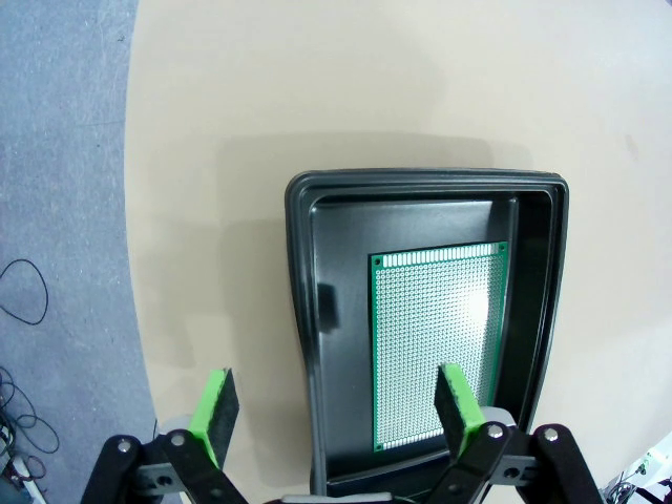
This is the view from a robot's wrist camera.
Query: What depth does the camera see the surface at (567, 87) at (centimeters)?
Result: 19.1 centimeters
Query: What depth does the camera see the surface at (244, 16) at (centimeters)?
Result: 13.9 centimeters
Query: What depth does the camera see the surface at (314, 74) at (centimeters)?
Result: 15.3 centimeters
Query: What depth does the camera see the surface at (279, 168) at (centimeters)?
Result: 15.8 centimeters
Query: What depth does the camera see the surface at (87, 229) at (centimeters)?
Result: 85.7 centimeters
